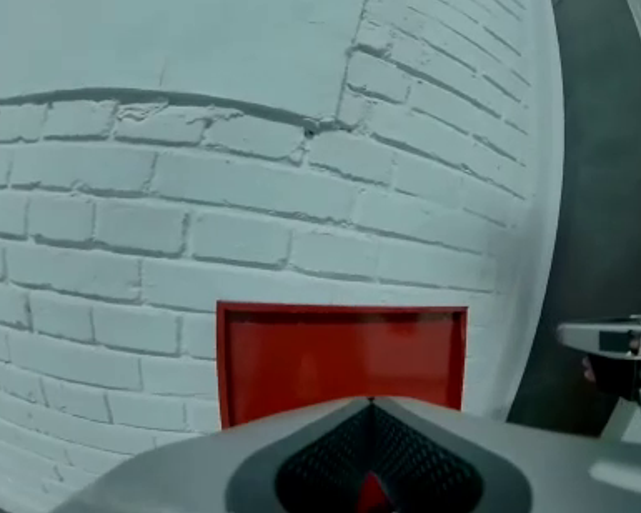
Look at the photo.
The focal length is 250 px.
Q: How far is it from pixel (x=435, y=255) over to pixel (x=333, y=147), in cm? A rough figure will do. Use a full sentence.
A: distance from pixel (x=435, y=255) to pixel (x=333, y=147) is roughly 21 centimeters
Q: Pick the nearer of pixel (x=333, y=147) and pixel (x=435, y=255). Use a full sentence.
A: Of pixel (x=333, y=147) and pixel (x=435, y=255), the lower depth value goes to pixel (x=333, y=147).
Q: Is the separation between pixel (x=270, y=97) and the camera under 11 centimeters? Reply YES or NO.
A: NO
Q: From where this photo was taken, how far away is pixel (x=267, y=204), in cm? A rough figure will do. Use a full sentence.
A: The camera's distance to pixel (x=267, y=204) comes out to 30 centimeters.
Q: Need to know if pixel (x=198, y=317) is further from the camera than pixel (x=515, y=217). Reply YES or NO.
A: NO
